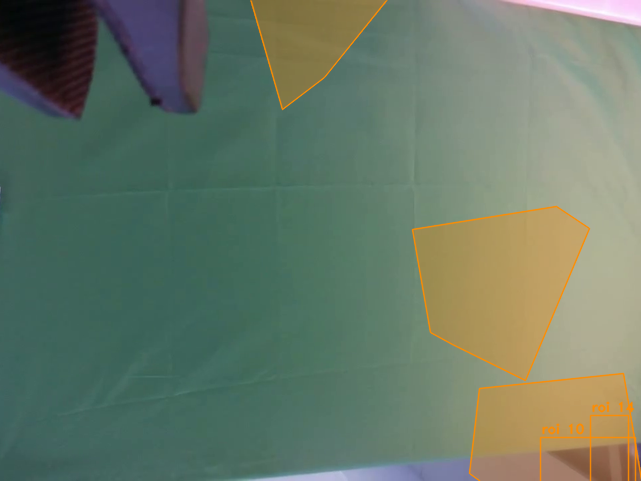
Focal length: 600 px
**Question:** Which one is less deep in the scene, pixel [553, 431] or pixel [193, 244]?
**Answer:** pixel [193, 244]

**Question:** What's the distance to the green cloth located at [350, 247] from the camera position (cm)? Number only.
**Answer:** 80.9

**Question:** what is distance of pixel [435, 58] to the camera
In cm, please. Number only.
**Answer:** 81.1

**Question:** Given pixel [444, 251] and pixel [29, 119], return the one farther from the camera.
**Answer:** pixel [444, 251]

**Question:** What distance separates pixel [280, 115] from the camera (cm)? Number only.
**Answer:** 76.7

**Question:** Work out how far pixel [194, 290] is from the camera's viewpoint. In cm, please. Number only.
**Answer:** 76.5

